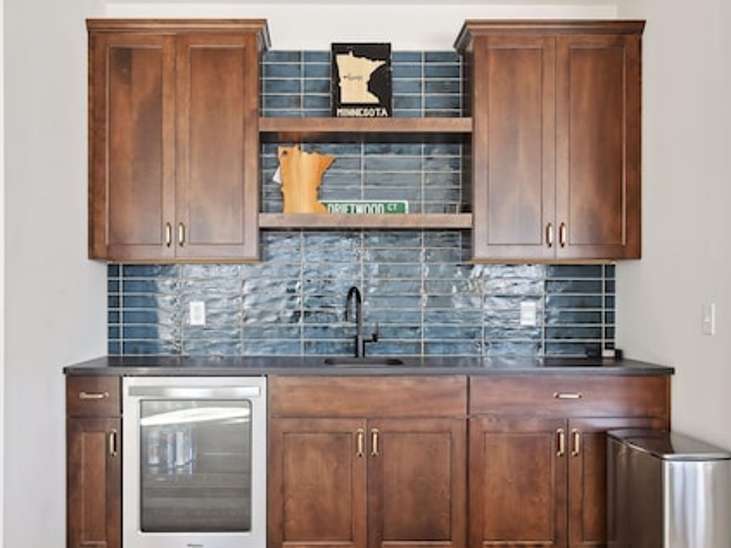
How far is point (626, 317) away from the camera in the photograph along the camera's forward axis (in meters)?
3.84

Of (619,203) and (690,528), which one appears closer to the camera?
(690,528)

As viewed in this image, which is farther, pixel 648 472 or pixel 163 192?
pixel 163 192

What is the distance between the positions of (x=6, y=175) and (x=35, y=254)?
1.26ft

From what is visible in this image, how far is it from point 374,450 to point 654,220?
1.66 metres

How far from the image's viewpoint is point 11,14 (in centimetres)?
266

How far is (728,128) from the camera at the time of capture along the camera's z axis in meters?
2.92

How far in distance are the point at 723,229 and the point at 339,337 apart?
6.01ft

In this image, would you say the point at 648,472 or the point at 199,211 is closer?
the point at 648,472

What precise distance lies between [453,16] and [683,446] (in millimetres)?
2371

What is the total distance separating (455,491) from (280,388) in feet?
2.90

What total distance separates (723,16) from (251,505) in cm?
272

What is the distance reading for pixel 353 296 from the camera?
3.78m

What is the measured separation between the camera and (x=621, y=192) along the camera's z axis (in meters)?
3.68

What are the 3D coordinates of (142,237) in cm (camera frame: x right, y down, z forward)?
(-106, -17, 355)

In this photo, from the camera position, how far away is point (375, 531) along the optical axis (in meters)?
3.26

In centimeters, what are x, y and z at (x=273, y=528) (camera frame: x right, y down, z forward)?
(-40, 111, 323)

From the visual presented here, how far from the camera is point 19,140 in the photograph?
8.92 ft

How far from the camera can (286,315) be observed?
387 cm

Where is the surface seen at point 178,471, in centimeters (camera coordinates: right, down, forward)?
(-81, 86, 322)

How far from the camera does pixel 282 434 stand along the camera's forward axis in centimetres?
326
